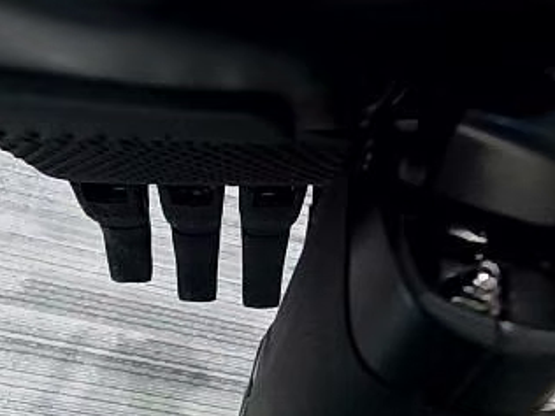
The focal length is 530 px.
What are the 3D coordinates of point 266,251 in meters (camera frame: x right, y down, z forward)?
(-0.003, 0.012, 0.143)

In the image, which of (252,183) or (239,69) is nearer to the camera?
(239,69)

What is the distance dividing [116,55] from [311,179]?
36 millimetres

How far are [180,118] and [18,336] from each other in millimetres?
456

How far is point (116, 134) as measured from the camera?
0.233ft

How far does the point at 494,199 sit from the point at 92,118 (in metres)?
0.049

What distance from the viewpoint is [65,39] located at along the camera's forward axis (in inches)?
2.19

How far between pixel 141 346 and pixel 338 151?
17.46 inches

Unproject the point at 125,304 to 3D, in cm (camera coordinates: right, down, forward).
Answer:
(-14.1, 9.0, 48.0)

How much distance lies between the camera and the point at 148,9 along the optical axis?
54mm

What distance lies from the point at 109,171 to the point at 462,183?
51mm

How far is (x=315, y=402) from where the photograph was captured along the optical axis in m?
0.075

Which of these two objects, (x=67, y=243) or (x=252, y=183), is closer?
(x=252, y=183)

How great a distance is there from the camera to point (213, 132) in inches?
2.66

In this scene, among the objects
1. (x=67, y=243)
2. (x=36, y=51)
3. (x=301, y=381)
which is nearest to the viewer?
(x=36, y=51)

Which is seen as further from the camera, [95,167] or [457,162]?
[95,167]

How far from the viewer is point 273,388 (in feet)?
0.280

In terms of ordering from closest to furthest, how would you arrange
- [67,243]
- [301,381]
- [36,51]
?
[36,51], [301,381], [67,243]

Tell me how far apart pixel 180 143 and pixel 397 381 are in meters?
0.042

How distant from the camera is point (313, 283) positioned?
74mm

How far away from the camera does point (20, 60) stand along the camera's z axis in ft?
0.188

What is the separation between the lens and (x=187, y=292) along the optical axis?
164 millimetres

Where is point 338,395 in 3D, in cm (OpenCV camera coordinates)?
(0.8, 2.6, 7.2)
